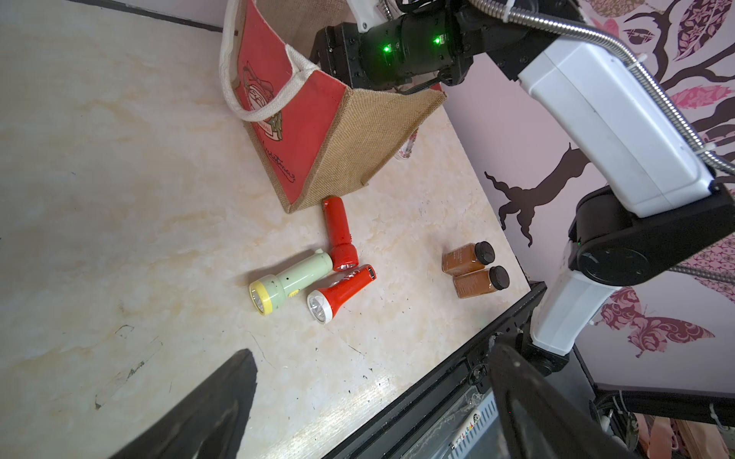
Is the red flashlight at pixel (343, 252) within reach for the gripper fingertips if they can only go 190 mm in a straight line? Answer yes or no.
no
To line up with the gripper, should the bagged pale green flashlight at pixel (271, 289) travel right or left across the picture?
right
